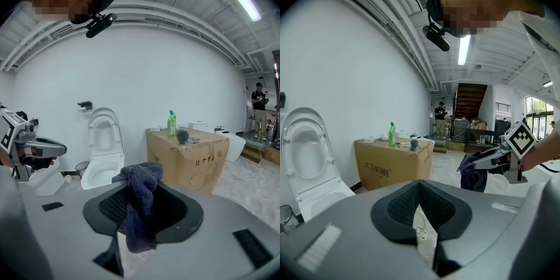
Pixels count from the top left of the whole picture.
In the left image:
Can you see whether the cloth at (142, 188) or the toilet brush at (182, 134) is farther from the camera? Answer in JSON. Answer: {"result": "toilet brush"}
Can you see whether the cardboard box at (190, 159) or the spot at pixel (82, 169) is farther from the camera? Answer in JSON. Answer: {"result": "spot at pixel (82, 169)"}
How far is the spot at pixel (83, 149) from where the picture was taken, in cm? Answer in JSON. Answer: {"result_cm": 112.4}
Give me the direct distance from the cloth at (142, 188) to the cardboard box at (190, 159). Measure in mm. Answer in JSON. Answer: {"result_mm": 469}
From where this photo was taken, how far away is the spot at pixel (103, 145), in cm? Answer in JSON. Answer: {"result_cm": 91.5}
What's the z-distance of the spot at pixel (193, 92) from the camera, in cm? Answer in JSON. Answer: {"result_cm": 114.6}
